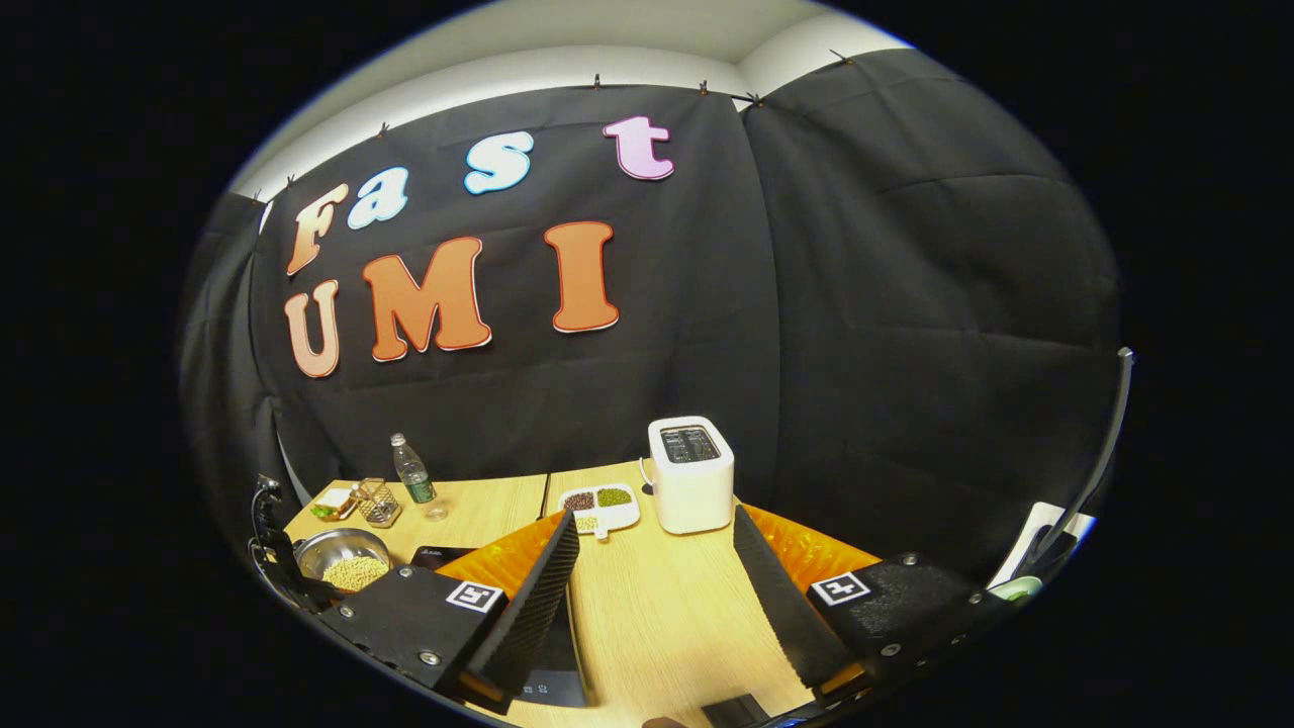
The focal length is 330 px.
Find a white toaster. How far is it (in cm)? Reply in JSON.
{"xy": [694, 458], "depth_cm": 46.0}
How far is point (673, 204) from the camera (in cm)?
81.6
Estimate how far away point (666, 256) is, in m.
0.843
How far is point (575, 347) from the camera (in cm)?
83.7
